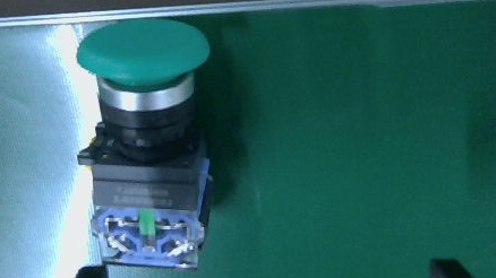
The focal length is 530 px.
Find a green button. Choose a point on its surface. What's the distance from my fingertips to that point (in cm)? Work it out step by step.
Where the fingertips would meet: pixel (265, 274), depth ≈ 16.0 cm
Green button: pixel (142, 51), depth ≈ 15.6 cm
Ahead = object depth − fingertip depth = 15.6 − 16.0 = -0.4 cm
Right of the fingertips ≈ -3.7 cm
Down from the fingertips ≈ -6.8 cm
Distance = √(ahead² + right² + down²) = √((-0.4)² + (-3.7)² + (-6.8)²) = 7.8 cm
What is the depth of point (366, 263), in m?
0.194
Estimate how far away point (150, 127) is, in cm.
16.1
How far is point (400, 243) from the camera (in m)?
0.191
